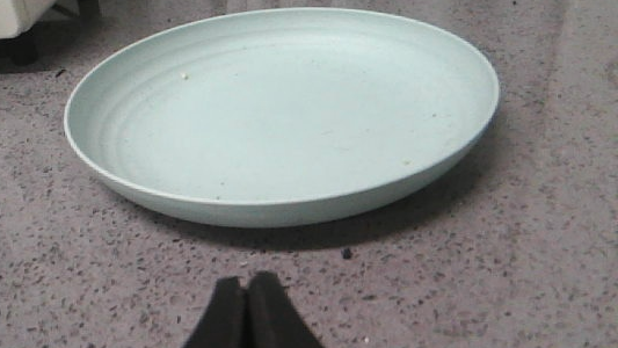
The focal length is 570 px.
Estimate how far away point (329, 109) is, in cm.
29.6
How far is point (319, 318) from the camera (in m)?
0.186
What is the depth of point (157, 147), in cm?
28.0
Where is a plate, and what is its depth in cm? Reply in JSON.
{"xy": [274, 117], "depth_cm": 29.5}
